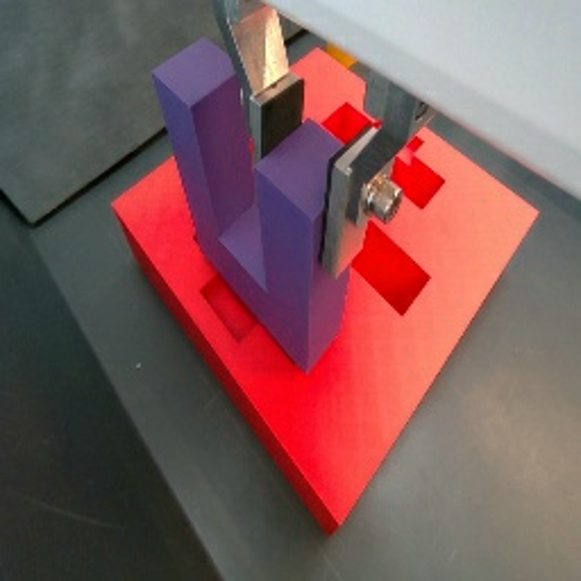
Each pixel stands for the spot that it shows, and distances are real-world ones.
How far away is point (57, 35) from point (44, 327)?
8.48 inches

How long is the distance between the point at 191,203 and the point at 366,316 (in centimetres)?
12.2

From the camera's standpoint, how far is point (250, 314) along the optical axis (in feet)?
0.912

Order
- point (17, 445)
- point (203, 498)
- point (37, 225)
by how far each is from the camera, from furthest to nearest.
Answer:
point (37, 225)
point (203, 498)
point (17, 445)

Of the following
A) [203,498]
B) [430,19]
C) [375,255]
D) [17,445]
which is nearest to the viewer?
[430,19]

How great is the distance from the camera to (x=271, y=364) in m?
0.214

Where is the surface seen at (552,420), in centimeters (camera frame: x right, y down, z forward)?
(19.3, 6.9, 25.2)

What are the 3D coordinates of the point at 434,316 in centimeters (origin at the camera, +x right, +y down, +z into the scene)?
(9.7, 1.1, 22.7)

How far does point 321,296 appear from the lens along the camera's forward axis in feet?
0.548

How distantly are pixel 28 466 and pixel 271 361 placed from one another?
0.402 feet

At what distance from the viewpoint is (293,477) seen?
0.699 feet

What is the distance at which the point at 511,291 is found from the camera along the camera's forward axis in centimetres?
29.8

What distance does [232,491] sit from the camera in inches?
9.18

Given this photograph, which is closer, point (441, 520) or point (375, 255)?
point (441, 520)

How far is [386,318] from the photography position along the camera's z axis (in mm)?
226

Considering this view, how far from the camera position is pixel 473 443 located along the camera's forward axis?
9.68 inches

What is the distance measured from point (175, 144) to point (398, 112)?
12.7 centimetres

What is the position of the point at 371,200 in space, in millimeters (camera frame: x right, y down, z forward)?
(29, -23, 117)

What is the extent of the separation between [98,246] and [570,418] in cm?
39.1

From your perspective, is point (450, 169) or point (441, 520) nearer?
point (441, 520)

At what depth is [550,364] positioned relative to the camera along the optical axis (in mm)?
270

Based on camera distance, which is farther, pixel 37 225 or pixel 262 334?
pixel 37 225

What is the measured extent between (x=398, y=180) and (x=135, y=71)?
0.271 m
